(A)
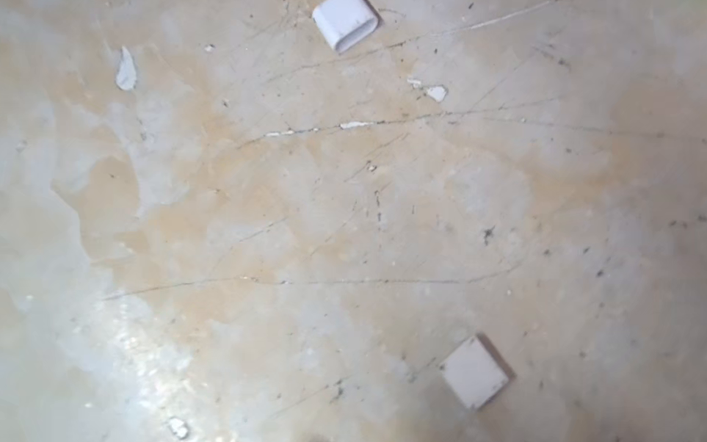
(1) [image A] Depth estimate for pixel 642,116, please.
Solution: 0.177 m.
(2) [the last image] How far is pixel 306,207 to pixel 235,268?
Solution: 0.033 m.
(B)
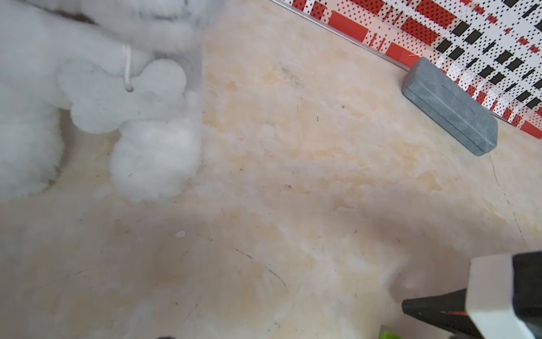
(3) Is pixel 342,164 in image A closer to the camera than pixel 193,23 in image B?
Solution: No.
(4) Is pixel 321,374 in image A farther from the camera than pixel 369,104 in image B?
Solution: No.
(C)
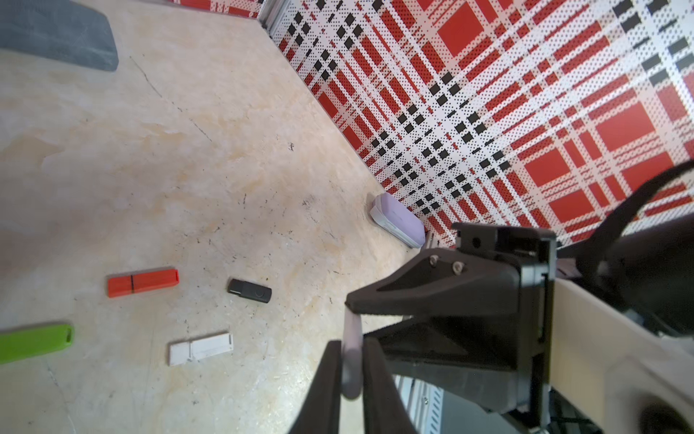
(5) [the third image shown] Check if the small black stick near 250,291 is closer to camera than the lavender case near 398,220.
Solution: Yes.
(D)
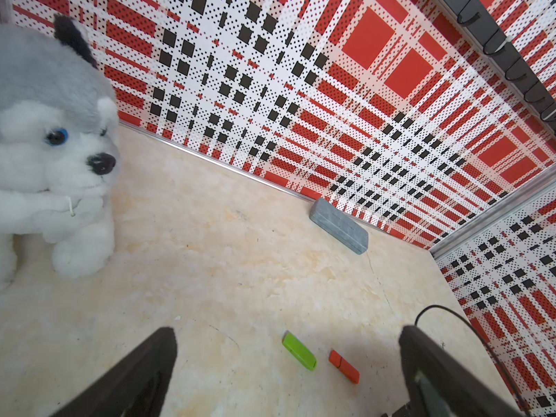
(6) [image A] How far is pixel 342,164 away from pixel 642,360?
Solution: 0.121 m.
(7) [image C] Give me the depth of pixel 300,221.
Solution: 0.431 m.
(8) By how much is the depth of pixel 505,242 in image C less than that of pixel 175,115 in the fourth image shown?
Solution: 0.359 m.
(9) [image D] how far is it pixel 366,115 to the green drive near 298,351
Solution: 0.466 m.
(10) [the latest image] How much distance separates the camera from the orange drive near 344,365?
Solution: 0.370 m.
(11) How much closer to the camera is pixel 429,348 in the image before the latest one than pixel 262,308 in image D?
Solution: 0.231 m.
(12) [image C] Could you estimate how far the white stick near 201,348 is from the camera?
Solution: 0.258 m.
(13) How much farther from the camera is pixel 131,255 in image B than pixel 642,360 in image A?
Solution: 0.040 m.
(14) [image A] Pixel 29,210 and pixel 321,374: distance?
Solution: 0.124 m.
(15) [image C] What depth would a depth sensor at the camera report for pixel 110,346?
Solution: 0.218 m.
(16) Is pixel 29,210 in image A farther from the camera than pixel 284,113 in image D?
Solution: No.
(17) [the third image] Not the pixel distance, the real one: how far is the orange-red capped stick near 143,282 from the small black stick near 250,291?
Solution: 0.109 m.
